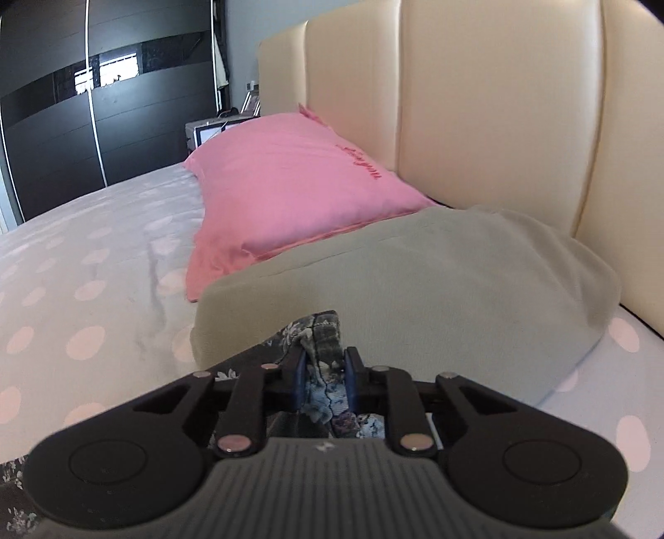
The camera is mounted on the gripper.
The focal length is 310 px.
depth at the point at <377, 309>: 25.2 cm
the point at <115, 115>–the point at <380, 177> distance: 189.9 cm
the point at <437, 85> depth value: 52.1 cm
line length the point at <377, 309> to the point at <515, 85>: 47.4 cm
farther item, the point at <504, 268> vs the point at <407, 428>: the point at <504, 268>
camera range to the point at <515, 85>: 38.8 cm
the point at <115, 115> depth: 140.4 cm
depth of the point at <380, 177>: 50.4 cm
